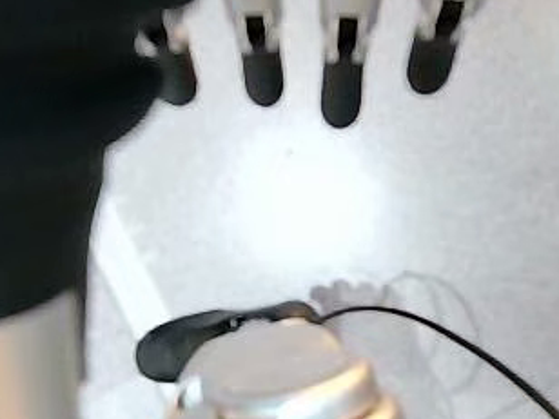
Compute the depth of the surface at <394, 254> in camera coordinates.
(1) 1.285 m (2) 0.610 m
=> 2
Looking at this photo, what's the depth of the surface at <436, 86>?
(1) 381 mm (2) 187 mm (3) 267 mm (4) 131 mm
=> 2
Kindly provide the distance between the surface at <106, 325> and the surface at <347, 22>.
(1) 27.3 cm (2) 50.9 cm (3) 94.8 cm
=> 2
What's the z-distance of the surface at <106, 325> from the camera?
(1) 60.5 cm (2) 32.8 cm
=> 1
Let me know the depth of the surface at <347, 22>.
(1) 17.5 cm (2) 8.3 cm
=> 1
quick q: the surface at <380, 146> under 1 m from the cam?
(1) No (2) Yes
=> 2
